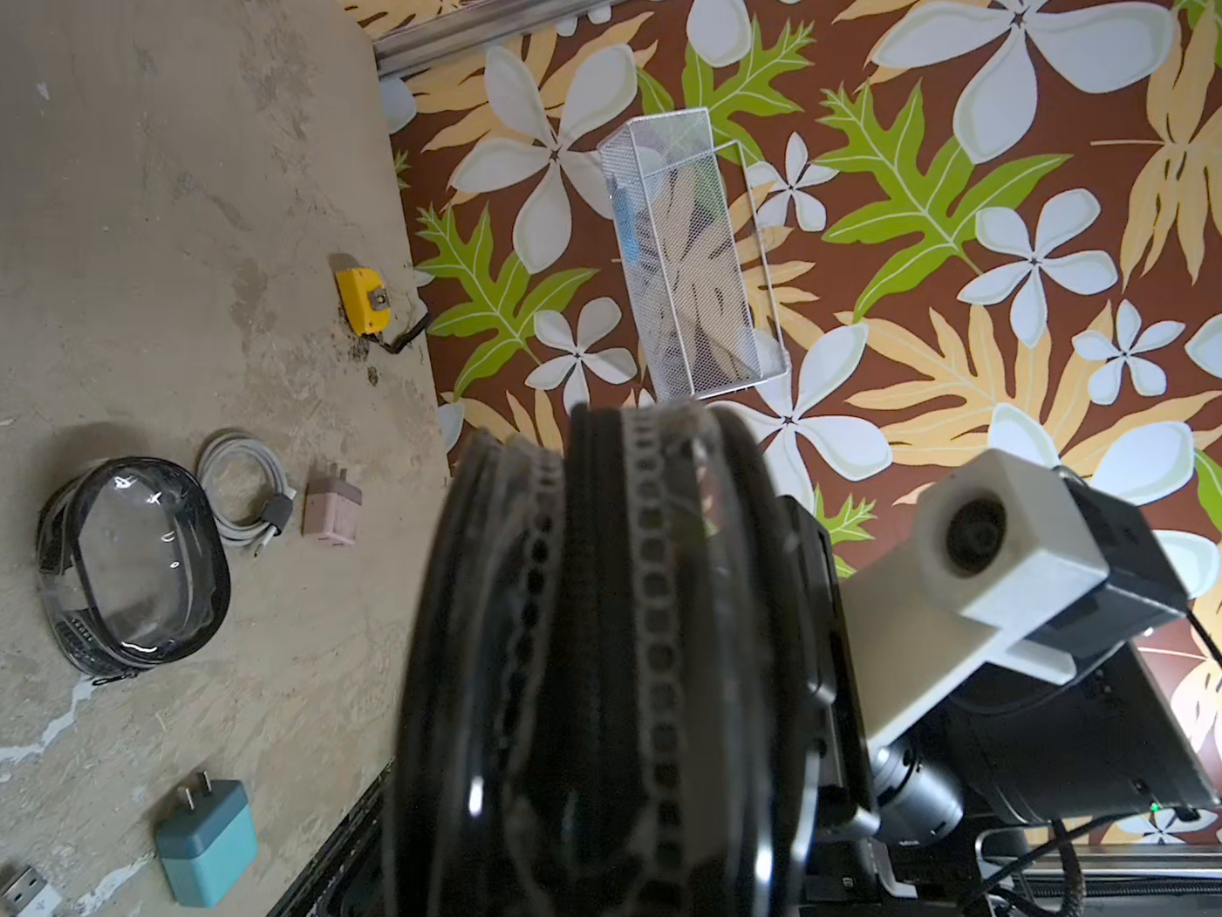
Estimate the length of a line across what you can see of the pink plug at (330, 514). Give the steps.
Actual size ≈ 6.0 cm
Opposite edges: (325, 541), (339, 467)
Size in pixels = √((339 - 325)² + (541 - 467)²) = 75 px
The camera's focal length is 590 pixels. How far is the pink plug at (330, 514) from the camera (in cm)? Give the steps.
Depth = focal length × actual size / size in pixels = 590 × 6.0 / 75 = 47.2 cm
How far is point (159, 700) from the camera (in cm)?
33.0
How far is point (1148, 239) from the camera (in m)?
0.600
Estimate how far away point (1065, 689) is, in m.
0.189
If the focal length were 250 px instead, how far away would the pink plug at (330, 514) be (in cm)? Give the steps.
Depth = focal length × actual size / size in pixels = 250 × 6.0 / 75 = 20.0 cm
